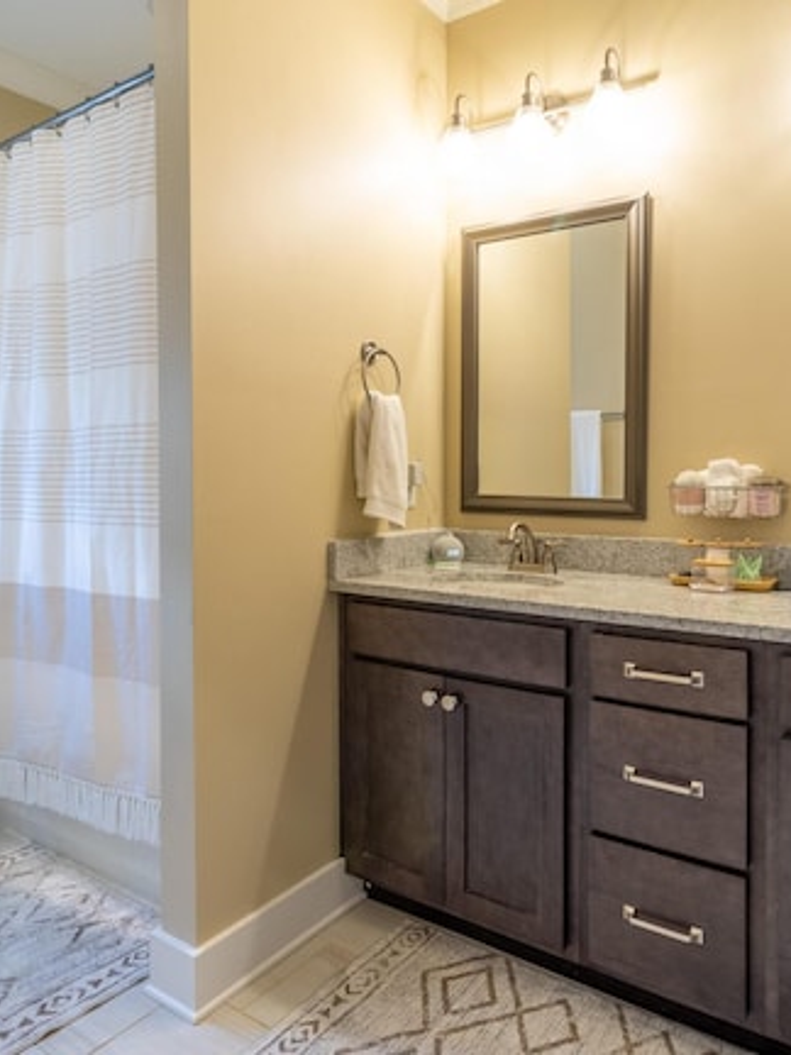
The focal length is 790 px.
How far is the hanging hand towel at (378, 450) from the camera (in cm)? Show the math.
Edge pixels: (378, 391), (384, 522)
Actual size ≈ 34.1 cm
Size in pixels = √((384 - 378)² + (522 - 391)²) = 131 px
Distance from the camera = focal length · actual size / size in pixels = 790 · 34.1 / 131 = 205.6 cm
